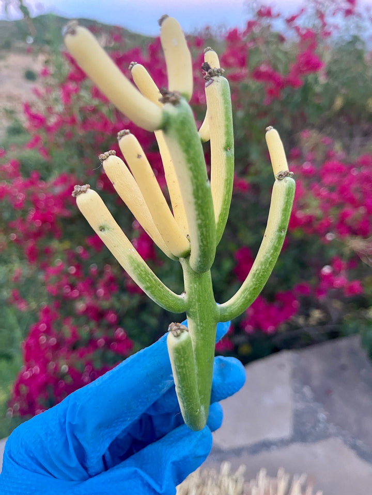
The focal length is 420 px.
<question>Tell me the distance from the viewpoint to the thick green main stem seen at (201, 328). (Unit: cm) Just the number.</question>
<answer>25</answer>
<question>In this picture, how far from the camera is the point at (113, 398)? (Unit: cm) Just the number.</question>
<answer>32</answer>
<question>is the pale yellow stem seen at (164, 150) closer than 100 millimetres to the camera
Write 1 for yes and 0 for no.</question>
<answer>0</answer>
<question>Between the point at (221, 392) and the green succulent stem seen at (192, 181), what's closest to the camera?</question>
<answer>green succulent stem seen at (192, 181)</answer>
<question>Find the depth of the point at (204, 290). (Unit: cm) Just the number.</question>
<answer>25</answer>
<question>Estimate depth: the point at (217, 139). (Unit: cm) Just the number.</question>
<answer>22</answer>
